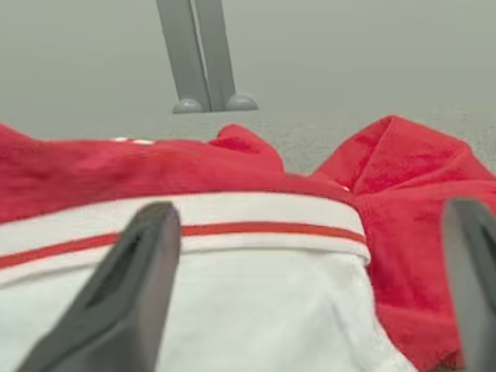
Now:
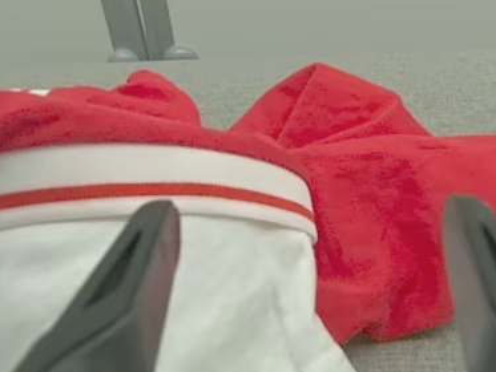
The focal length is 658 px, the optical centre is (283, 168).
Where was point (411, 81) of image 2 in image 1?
[472, 130]
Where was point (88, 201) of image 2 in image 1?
[213, 240]
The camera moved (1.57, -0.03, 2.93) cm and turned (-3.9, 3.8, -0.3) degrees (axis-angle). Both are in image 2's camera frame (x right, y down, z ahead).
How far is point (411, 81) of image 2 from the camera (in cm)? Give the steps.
Same point in image 1: (472, 130)
Lens distortion: small
Without the rotation = (472, 130) rotated by (3.9, -3.8, 0.3) degrees = (427, 87)
Shift in x = 427 - 411 = 16 px
Pixels from centre = 427 - 283 = 144 px
Depth = (focal length × move right - pixels from centre × move ahead) / shift = (658 × 1.57 - 144 × 2.93) / 16 = (1033.06 - 421.92) / 16 = 611.14 / 16 = 38.2 cm
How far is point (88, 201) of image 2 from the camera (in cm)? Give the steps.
Same point in image 1: (213, 240)
Lens distortion: small
Without the rotation = (213, 240) rotated by (3.9, -3.8, 0.3) degrees = (169, 195)
Shift in x = 169 - 88 = 81 px
Pixels from centre = 169 - 283 = -114 px
Depth = (focal length × move right - pixels from centre × move ahead) / shift = (658 × 1.57 - (-114) × 2.93) / 81 = (1033.06 - (-334.02)) / 81 = 1367.08 / 81 = 16.9 cm
